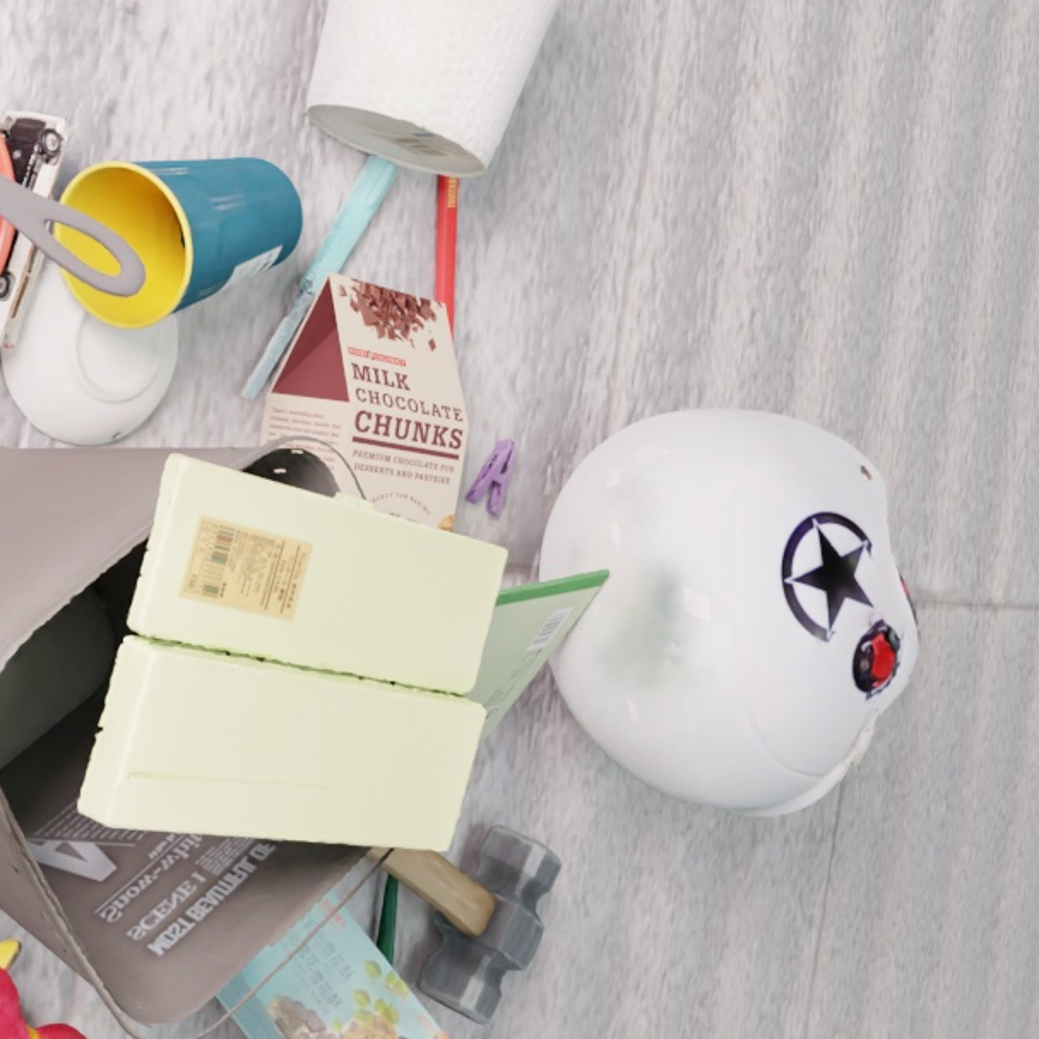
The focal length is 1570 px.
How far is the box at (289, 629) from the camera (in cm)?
61.0
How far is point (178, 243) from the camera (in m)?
0.736
